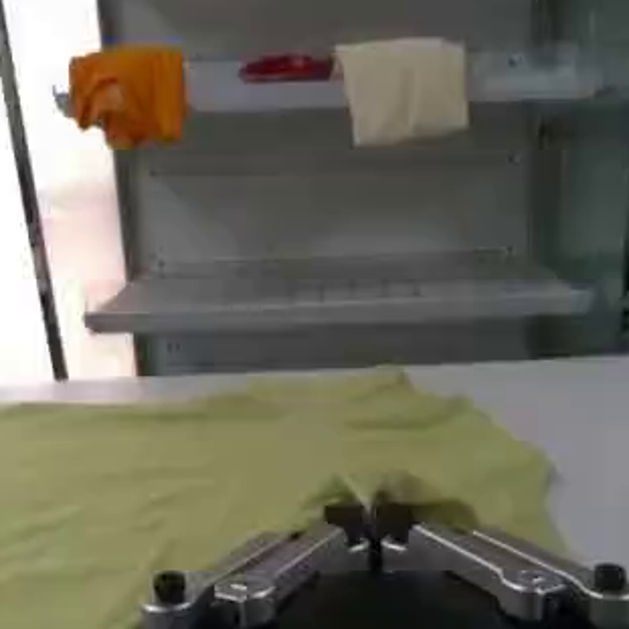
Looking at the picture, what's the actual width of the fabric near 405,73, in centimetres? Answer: 19.0 cm
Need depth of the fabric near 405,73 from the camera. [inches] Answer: 42.4 in
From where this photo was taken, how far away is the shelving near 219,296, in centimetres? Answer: 125.7 cm
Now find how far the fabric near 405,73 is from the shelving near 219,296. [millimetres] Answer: 509 mm
